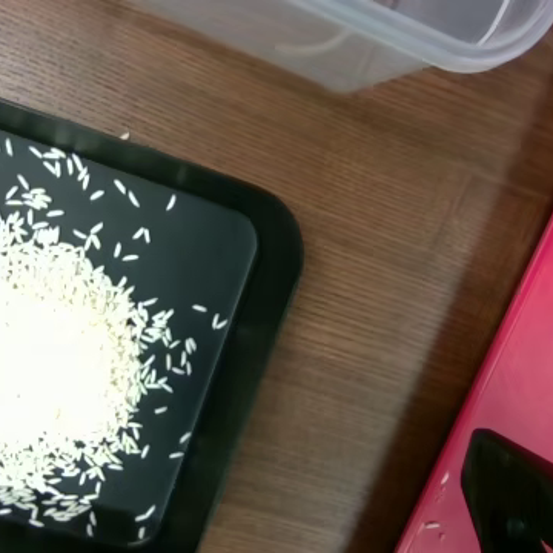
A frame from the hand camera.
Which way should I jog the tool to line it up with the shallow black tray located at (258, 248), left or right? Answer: right
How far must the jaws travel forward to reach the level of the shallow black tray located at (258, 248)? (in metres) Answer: 0.127
